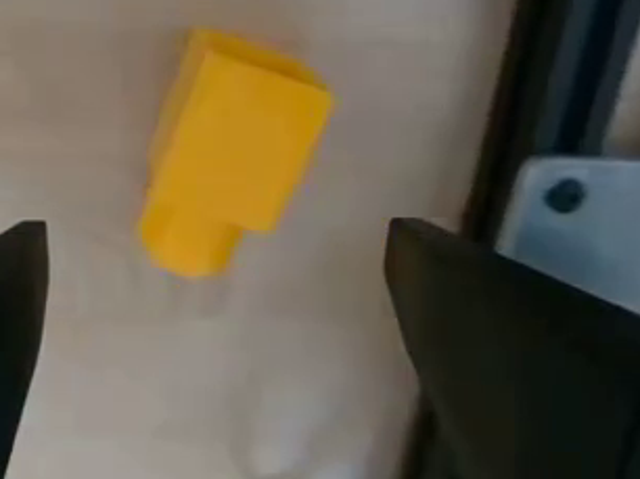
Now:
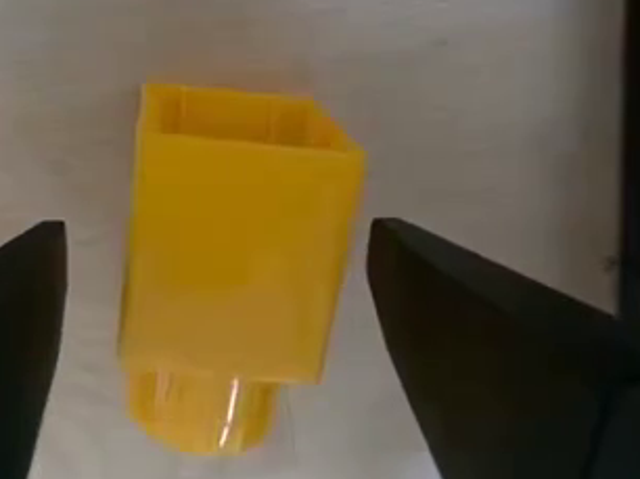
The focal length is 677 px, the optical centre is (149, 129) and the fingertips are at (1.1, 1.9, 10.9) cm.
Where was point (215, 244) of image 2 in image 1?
[233, 128]
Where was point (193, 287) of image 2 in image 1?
[212, 153]
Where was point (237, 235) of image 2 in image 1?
[248, 125]
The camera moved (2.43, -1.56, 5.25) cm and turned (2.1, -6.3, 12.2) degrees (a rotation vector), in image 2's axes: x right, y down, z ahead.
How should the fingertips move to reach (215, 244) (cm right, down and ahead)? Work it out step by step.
Match in image 1: (233, 128)
Lens distortion: small
Without the rotation = (233, 128) rotated by (-2.1, 6.3, -12.2) degrees = (310, 127)
Parallax in y = 127 - 244 = -117 px
Pixels from centre = 127 - 129 = -2 px
Depth = (focal length * move down - pixels from centre * move ahead) / parallax = (677 * (-1.56) - (-2) * 5.25) / (-117) = (-1056.12 - (-10.5)) / (-117) = -1045.62 / (-117) = 8.9 cm
Right of the camera = (x - centre x) * depth / focal length = (215 - 149) * 8.9 / 677 = 0.9 cm
Down from the camera = (y - centre y) * depth / focal length = (244 - 129) * 8.9 / 677 = 1.5 cm
From the fingertips = (right, down, depth) - fingertips = (0.9, 1.5, 8.9) - (1.1, 1.9, 10.9) = (-0.2, -0.4, -2.0) cm
Between the fingers? yes
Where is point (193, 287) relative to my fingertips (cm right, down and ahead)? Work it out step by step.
Match in image 1: (212, 153)
Lens distortion: small
Without the rotation = (212, 153) rotated by (-2.1, 6.3, -12.2) degrees = (294, 156)
Parallax in y = 156 - 287 = -131 px
Pixels from centre = 156 - 129 = 27 px
Depth = (focal length * move down - pixels from centre * move ahead) / parallax = (677 * (-1.56) - 27 * 5.25) / (-131) = (-1056.12 - 141.75) / (-131) = -1197.87 / (-131) = 9.1 cm
Right of the camera = (x - centre x) * depth / focal length = (193 - 149) * 9.1 / 677 = 0.6 cm
Down from the camera = (y - centre y) * depth / focal length = (287 - 129) * 9.1 / 677 = 2.1 cm
From the fingertips = (right, down, depth) - fingertips = (0.6, 2.1, 9.1) - (1.1, 1.9, 10.9) = (-0.5, 0.2, -1.8) cm
Between the fingers? yes
